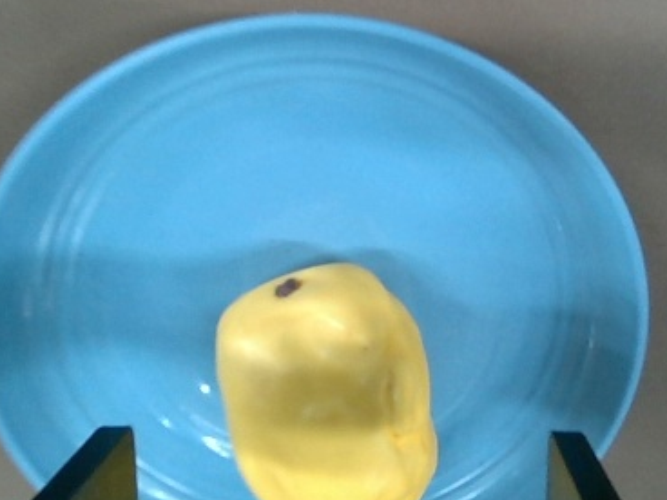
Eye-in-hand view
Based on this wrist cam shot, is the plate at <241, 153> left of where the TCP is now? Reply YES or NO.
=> YES
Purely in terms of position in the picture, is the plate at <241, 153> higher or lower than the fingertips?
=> higher
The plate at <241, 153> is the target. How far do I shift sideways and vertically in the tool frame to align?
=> 3 cm left and 7 cm up
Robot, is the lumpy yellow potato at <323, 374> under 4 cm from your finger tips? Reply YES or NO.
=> YES
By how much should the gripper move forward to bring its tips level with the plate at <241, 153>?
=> 4 cm
